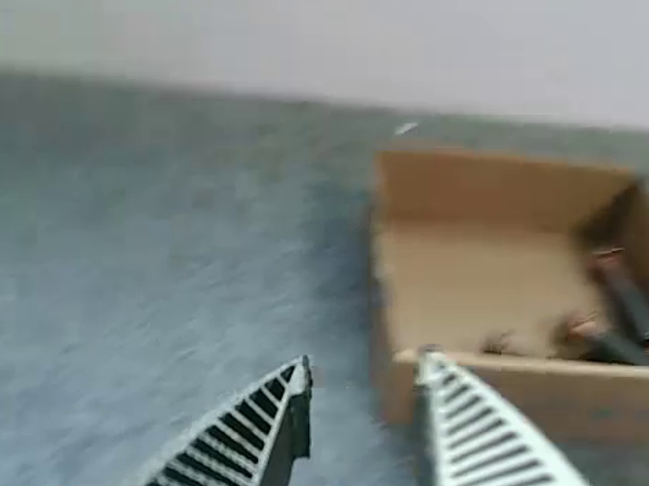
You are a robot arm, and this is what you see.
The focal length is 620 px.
Input: How do the spot at pixel x=576, y=434 and the spot at pixel x=274, y=167 compare, which is closer to the camera?
Output: the spot at pixel x=576, y=434
Input: How do the spot at pixel x=144, y=296 and the box located at x=568, y=403 compare, which is closer to the camera?
Output: the box located at x=568, y=403
Input: How do the spot at pixel x=156, y=377 and the spot at pixel x=240, y=229 compare, which is closer to the camera?
Output: the spot at pixel x=156, y=377
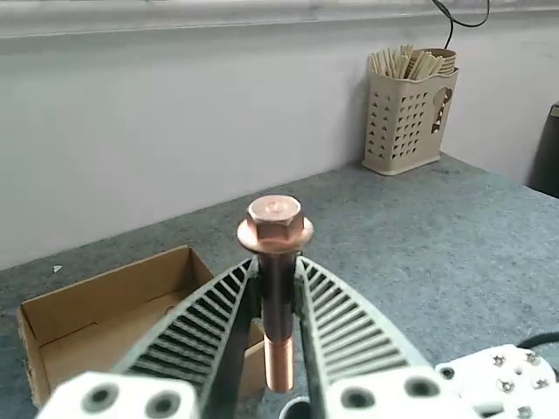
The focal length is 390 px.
Input: How do the spot at pixel x=476, y=31 and the copper bolt located at x=278, y=289 compare, which is closer to the camera?
Output: the copper bolt located at x=278, y=289
Input: How do the spot at pixel x=483, y=331 and the spot at pixel x=475, y=255 compare, which is closer to the camera?
Output: the spot at pixel x=483, y=331
Input: How do the spot at pixel x=460, y=250 and the spot at pixel x=85, y=359 compare, which is closer to the camera?
Output: the spot at pixel x=85, y=359
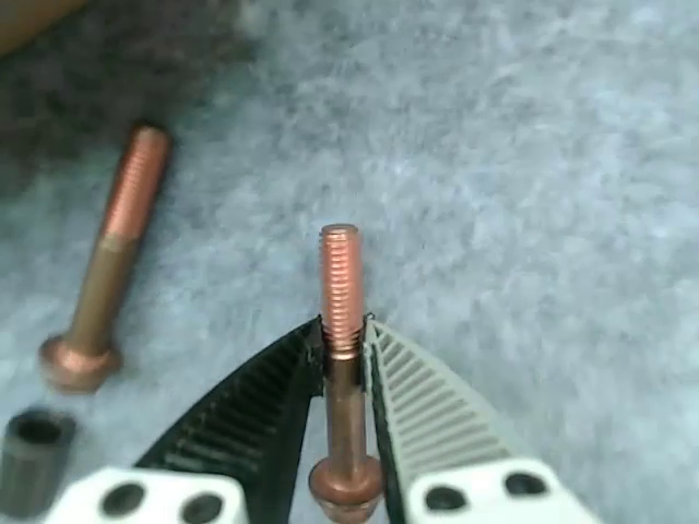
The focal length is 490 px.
Input: How do the loose sleeve located at x=32, y=457 and the spot at pixel x=364, y=346 compare, which is closer to the camera?
Output: the spot at pixel x=364, y=346
Input: How do the spot at pixel x=62, y=213 and the spot at pixel x=280, y=427 compare, which is closer to the camera?
Output: the spot at pixel x=280, y=427
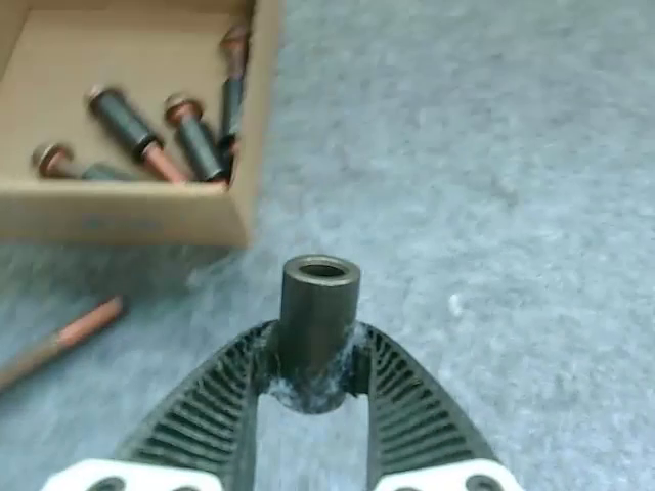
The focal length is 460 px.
Input: How do the spot at pixel x=594, y=170 and the dark sleeve located at x=320, y=301 compare, which is closer to the camera?
Output: the dark sleeve located at x=320, y=301
Input: How do the spot at pixel x=247, y=174 and the spot at pixel x=24, y=161 compare, which is closer to the camera?
Output: the spot at pixel x=247, y=174
